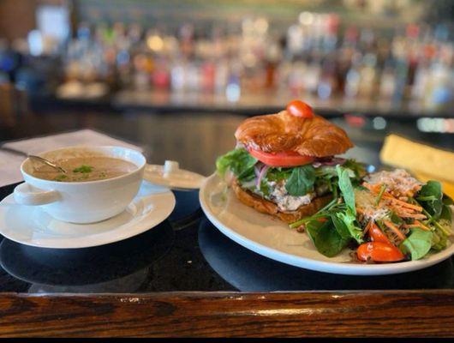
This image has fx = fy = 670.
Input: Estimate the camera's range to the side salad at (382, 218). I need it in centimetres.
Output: Roughly 60.8 centimetres.
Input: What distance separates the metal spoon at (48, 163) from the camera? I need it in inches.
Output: Roughly 24.9 inches from the viewpoint.
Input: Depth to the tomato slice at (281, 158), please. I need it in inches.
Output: Estimated at 27.3 inches.
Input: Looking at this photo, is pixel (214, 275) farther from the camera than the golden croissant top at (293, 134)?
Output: no
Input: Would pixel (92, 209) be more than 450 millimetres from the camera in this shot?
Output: yes
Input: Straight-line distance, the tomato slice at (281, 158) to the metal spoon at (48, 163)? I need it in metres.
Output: About 0.235 metres.
